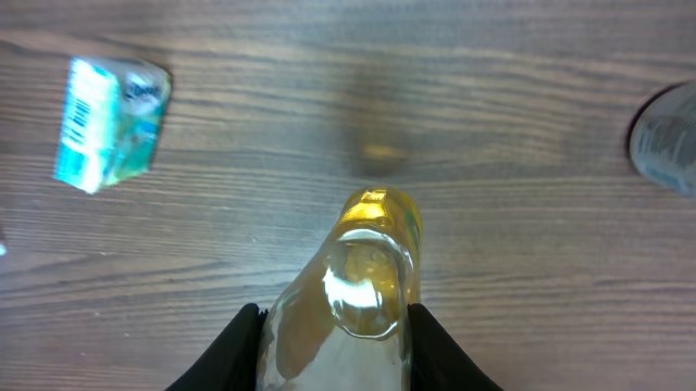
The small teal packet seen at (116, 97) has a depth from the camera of 18.3 centimeters.
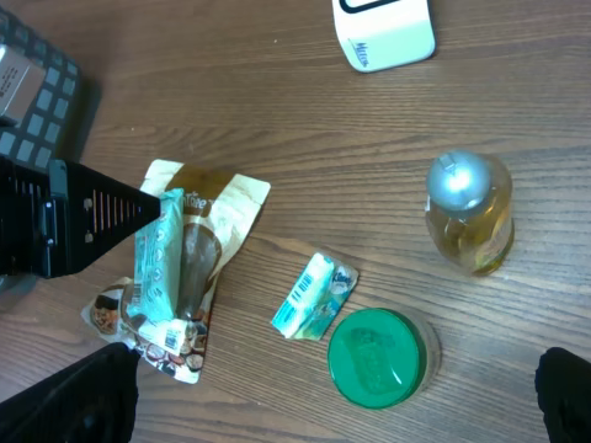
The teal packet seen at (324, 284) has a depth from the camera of 32.9 centimeters.
